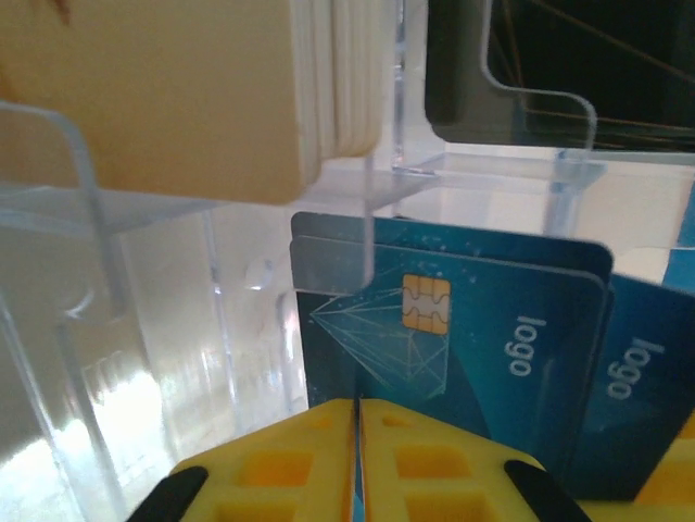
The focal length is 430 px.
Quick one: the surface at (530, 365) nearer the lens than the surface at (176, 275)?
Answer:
yes
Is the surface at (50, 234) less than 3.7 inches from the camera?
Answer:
yes
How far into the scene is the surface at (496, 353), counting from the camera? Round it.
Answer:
Its depth is about 3 inches.
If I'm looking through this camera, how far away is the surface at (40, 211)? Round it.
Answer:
Approximately 3 inches.
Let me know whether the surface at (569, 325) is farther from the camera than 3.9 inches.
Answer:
no
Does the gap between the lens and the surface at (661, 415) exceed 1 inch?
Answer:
yes
